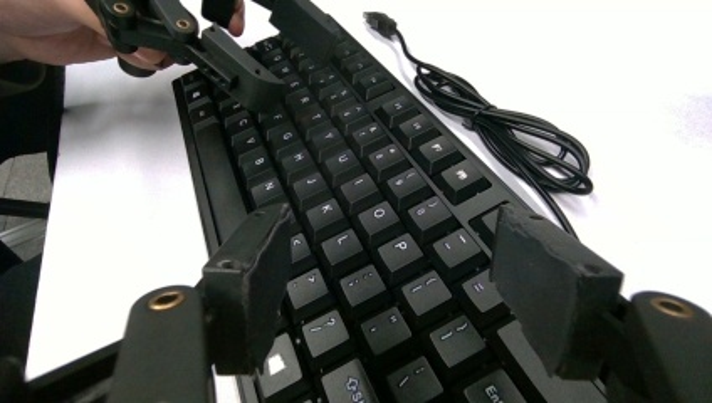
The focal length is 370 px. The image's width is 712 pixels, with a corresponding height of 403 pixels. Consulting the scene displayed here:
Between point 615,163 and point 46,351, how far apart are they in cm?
27.8

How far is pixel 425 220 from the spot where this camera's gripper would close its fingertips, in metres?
0.04

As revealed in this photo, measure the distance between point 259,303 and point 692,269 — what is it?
161 millimetres

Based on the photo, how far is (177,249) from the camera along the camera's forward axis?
18.6 centimetres

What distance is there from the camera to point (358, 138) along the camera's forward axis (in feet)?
0.60

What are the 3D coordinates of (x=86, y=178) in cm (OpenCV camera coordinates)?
(-17.5, -1.5, 23.5)

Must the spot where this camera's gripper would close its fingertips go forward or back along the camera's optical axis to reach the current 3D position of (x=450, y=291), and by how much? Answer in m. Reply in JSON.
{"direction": "forward", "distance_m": 0.021}

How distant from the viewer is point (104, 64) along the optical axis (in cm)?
33.3

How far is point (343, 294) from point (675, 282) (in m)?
0.12

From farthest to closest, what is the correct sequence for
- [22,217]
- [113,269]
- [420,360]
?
1. [22,217]
2. [113,269]
3. [420,360]

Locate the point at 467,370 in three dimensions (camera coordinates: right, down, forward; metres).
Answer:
(0.035, 0.053, 0.115)

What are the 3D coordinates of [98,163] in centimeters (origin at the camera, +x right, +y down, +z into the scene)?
(-17.2, -2.5, 24.3)

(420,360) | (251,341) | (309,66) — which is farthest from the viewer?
(309,66)

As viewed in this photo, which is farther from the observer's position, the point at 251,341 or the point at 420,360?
the point at 420,360

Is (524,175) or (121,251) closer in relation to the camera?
(524,175)

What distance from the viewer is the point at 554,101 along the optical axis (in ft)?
0.68

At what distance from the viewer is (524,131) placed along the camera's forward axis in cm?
18.5

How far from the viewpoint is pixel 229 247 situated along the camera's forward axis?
7.4 cm

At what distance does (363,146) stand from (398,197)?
0.04m

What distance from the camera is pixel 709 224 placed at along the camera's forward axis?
148 mm

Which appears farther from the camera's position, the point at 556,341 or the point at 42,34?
the point at 42,34

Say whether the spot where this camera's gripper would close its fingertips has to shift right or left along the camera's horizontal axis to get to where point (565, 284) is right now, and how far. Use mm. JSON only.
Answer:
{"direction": "right", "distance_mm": 30}

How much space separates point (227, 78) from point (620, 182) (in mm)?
194

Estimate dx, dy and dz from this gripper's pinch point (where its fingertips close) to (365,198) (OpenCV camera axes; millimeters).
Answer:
(-5, -8, 49)

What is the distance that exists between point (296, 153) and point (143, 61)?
0.12m

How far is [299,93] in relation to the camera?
0.22 metres

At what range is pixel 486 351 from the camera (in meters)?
0.12
